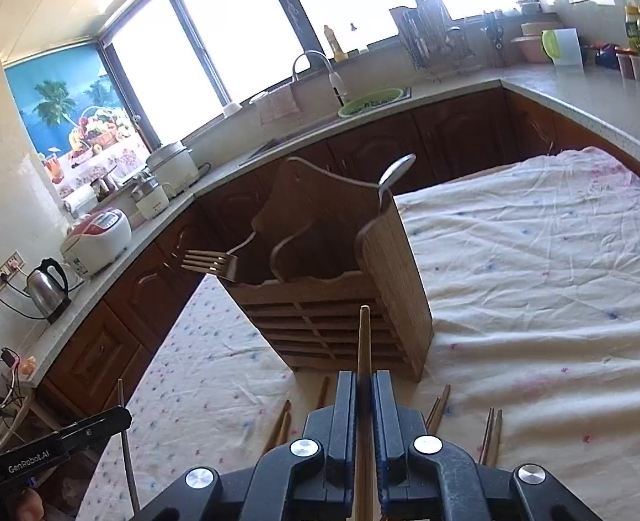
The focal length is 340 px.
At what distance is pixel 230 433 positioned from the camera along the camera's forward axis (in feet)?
0.988

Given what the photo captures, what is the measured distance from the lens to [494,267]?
0.322 meters

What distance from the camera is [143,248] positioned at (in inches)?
48.79

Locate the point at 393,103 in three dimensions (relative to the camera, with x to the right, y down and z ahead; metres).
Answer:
(0.263, -0.603, 1.179)

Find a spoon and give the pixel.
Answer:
[396, 169]

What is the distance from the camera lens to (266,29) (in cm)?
169.6

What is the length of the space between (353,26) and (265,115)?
70.4cm

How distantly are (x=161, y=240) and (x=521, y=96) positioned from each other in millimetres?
1432

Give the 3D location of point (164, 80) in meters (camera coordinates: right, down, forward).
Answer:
(-1.120, -1.269, 1.972)

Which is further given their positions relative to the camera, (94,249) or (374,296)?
(94,249)

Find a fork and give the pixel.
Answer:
(208, 261)

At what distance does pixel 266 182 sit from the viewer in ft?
4.763

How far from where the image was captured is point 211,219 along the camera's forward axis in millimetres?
1634

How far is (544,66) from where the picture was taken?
37.78 inches

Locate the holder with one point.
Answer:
[352, 300]

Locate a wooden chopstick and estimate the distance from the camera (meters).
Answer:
(364, 345), 0.133 meters

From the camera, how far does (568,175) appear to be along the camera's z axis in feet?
1.271

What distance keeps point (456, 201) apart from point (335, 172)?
37.29 inches

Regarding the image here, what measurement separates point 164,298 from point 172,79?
5.267 ft

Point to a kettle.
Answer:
[46, 280]

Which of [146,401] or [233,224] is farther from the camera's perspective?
[233,224]

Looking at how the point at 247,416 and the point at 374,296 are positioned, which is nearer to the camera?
the point at 374,296
